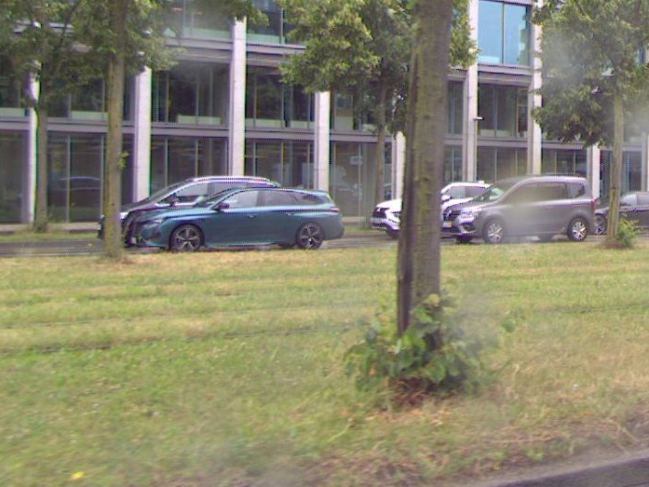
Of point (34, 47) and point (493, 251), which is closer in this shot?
point (493, 251)

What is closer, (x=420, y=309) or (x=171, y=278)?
(x=420, y=309)

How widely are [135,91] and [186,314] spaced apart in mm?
30564

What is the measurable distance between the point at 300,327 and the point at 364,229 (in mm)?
20072

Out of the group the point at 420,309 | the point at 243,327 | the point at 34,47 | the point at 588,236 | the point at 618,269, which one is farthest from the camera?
the point at 34,47

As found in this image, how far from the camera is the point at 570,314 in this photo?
29.4 ft

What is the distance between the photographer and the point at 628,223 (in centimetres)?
1913

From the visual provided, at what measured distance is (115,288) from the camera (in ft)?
39.3

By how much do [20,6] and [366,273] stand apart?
17.5m

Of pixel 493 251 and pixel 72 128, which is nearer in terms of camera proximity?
pixel 493 251

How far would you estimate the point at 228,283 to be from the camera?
481 inches

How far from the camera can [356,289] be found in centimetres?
1143

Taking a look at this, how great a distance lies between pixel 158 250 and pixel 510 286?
7425mm

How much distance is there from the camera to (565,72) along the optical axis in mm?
35465

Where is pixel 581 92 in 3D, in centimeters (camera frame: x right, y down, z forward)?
(949, -537, 3287)

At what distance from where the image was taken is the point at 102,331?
28.7 feet

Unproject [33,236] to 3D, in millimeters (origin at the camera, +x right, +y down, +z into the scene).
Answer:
(-7259, -262, 25922)

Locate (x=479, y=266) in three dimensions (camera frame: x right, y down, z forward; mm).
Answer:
(2341, 360, 13838)

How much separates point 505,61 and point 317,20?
18514 millimetres

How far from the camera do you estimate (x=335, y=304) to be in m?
10.00

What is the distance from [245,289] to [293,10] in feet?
68.3

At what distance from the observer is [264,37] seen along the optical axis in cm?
4068

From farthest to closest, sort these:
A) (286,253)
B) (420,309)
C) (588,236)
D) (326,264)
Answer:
(588,236) > (286,253) > (326,264) > (420,309)
